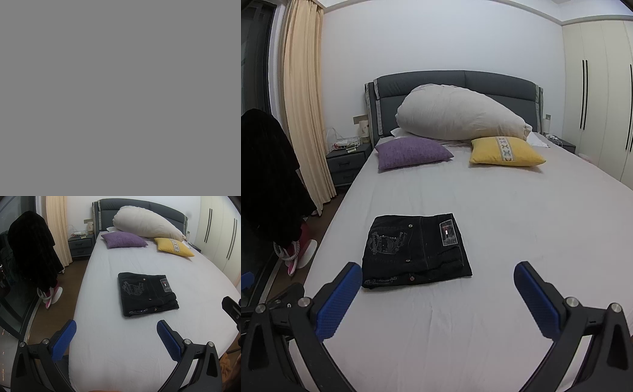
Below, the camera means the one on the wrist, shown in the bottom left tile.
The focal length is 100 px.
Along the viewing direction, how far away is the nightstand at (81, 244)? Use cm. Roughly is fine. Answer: 158 cm
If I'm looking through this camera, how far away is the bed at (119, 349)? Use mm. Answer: 252 mm
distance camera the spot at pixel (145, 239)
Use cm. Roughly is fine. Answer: 120 cm
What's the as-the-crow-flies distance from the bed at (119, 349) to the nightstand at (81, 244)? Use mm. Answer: 1873 mm
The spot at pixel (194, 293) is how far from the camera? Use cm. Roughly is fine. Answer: 44 cm
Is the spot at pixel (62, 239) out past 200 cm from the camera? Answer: No
